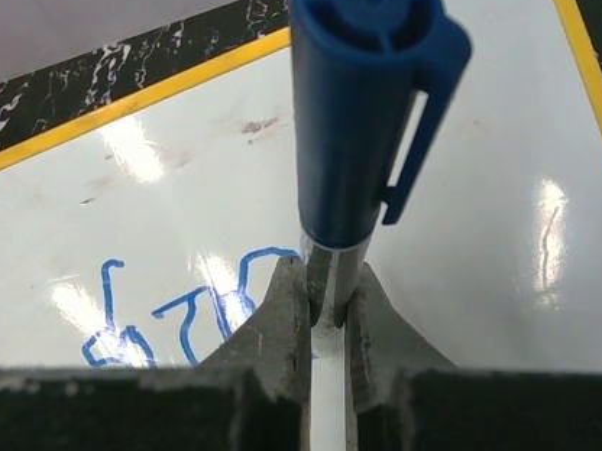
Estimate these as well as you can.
Between the surface at [142, 334] and the surface at [303, 208], the lens is nearest to the surface at [303, 208].
Relative to the camera, the surface at [240, 350] sits at a depth of 0.091 m.
Measured from the camera, the farther of the surface at [527, 207] and the surface at [6, 127] is the surface at [6, 127].
Seen from the camera, the surface at [151, 191] lies at a depth of 0.195 m.
The surface at [303, 208] and the surface at [240, 350] sit about 0.027 m from each other.
The direct distance between the surface at [151, 191] and the surface at [6, 127] works out to 0.504 m.
The surface at [524, 77] appears at a camera distance of 0.164 m.
